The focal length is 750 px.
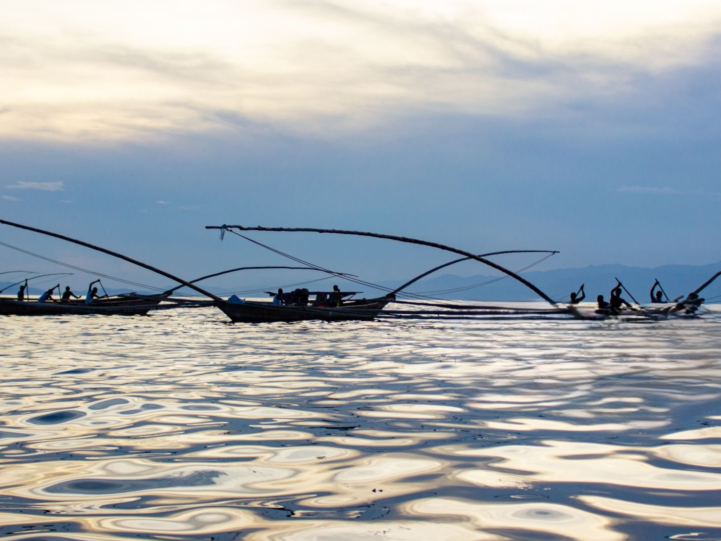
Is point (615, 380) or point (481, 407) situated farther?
point (615, 380)

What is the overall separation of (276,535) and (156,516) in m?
0.80

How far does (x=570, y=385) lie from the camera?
34.6 feet

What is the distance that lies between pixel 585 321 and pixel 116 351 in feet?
75.8

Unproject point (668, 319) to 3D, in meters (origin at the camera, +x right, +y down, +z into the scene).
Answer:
(14.46, 2.30, 35.34)

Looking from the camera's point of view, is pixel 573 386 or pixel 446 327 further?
pixel 446 327

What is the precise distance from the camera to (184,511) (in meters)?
4.40

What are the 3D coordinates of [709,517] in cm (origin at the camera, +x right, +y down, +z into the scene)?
(197, 139, 428)

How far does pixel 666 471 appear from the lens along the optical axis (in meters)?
5.42

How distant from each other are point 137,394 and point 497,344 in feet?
36.9

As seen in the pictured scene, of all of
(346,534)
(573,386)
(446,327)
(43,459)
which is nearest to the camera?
(346,534)

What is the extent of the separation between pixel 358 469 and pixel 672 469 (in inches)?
89.5

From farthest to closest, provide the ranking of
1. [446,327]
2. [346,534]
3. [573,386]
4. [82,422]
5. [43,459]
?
[446,327]
[573,386]
[82,422]
[43,459]
[346,534]

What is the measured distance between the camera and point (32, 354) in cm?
1586

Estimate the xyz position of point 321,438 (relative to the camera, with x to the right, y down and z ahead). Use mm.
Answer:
(-349, 1492, 6698)

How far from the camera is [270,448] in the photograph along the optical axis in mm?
6243

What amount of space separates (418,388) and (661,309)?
2963 centimetres

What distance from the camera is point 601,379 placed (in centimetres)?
1129

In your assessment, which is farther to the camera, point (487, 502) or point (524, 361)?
point (524, 361)

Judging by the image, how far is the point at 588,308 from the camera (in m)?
42.0

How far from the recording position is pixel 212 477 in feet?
17.2

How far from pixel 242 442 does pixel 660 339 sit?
17570 mm

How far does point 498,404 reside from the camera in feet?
28.6
